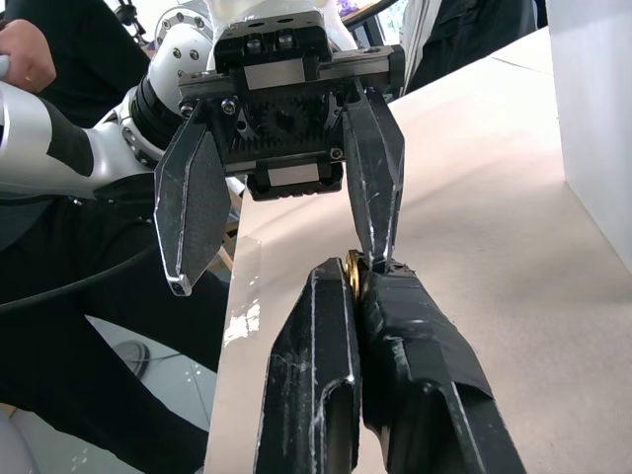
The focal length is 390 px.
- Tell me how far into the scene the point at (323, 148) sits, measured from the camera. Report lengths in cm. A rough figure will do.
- 15 cm
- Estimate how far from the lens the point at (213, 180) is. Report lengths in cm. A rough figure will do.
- 13 cm
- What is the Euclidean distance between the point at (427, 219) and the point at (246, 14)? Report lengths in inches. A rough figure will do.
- 7 in
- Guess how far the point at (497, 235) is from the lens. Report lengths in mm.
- 246 mm
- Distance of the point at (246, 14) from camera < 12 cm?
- no
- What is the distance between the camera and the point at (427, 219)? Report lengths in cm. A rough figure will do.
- 29 cm
